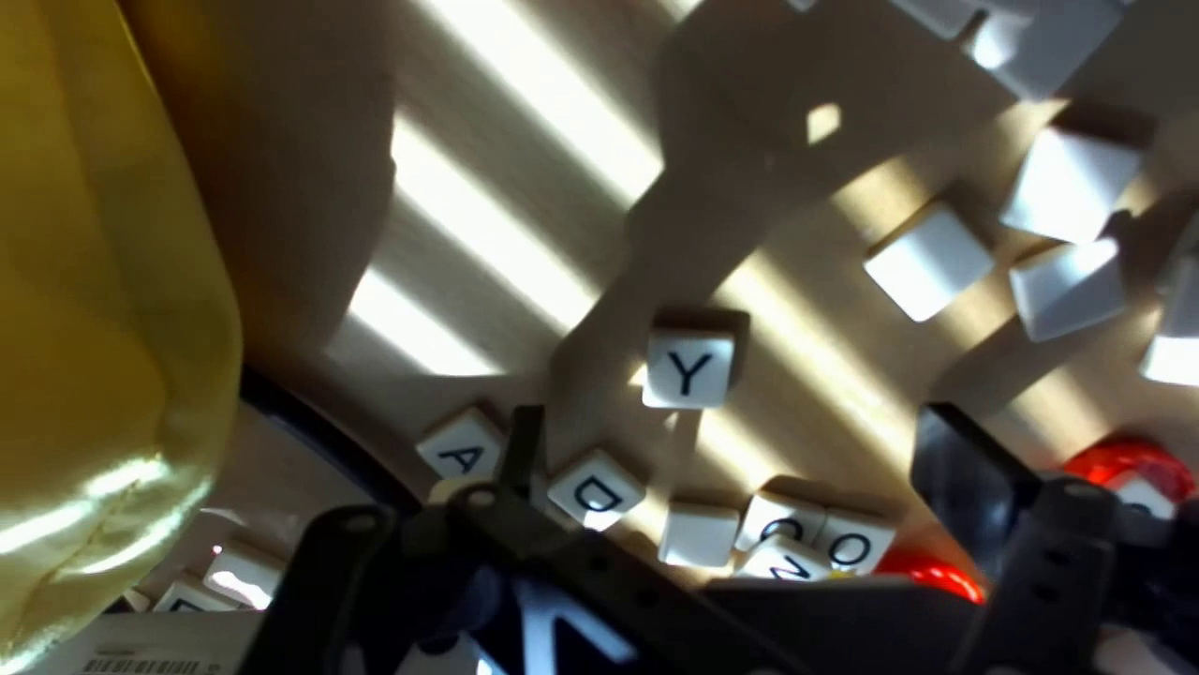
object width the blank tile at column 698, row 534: 18 millimetres
